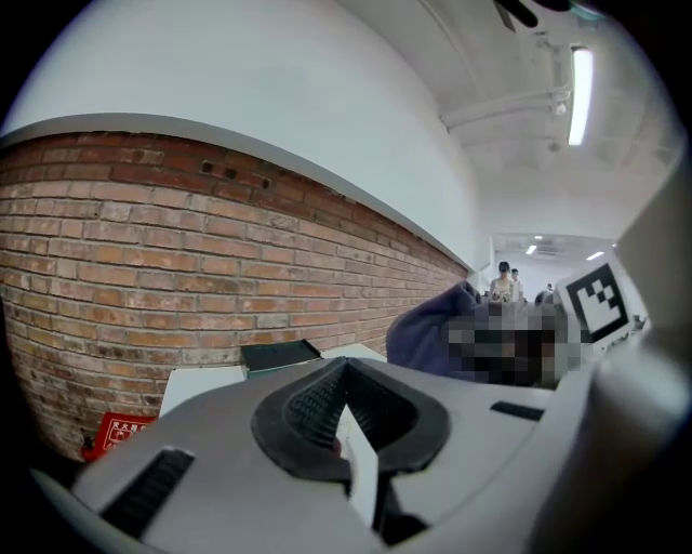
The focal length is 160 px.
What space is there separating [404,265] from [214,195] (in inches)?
41.26

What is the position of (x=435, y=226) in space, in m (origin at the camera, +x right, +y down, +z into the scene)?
(0.622, -0.347, 1.026)

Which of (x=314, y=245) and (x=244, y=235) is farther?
(x=314, y=245)

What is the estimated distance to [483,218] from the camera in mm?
2384

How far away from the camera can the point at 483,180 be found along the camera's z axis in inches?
86.36

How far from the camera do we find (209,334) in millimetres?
412

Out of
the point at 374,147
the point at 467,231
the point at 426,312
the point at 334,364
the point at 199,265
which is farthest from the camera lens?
the point at 467,231

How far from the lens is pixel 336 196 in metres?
0.666

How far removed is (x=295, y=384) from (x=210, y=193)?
582 mm

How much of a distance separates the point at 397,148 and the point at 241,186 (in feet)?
2.461

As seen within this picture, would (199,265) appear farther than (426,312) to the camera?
Yes

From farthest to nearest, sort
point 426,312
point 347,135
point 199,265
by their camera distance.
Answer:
point 347,135
point 199,265
point 426,312

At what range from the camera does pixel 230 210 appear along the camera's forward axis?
0.427 meters

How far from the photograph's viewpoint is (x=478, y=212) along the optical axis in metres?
2.276

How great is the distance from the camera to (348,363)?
100 millimetres

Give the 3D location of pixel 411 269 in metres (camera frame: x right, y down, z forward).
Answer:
(0.466, -0.047, 1.111)

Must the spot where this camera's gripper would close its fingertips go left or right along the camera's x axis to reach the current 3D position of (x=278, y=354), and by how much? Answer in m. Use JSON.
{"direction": "left", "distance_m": 0.232}

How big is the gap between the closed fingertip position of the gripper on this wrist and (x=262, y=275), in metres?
0.497

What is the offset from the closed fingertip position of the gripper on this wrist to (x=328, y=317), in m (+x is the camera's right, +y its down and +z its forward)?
(-0.084, 0.126, 0.586)

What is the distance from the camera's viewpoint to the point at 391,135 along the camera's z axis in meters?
0.662

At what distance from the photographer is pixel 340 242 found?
2.298 ft

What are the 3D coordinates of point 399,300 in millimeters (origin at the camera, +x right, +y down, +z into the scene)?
(357, 158, 1046)

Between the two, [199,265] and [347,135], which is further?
[347,135]

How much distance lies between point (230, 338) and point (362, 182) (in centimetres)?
72.5

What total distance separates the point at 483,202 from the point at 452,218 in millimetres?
2060

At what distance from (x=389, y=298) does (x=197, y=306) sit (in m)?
0.924

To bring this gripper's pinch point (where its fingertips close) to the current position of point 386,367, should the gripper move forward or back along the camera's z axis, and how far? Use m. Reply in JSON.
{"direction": "back", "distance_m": 0.020}
